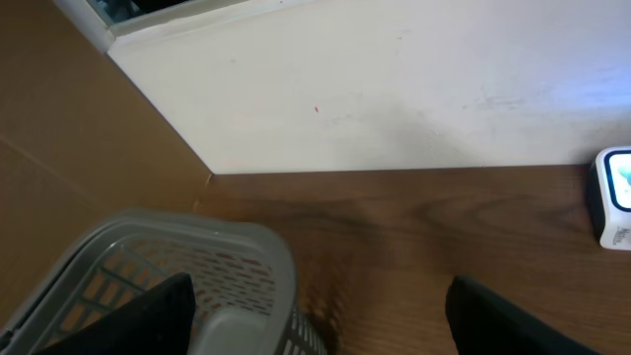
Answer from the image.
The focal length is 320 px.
The distance from the fingertips to the basket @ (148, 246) is 372 mm.
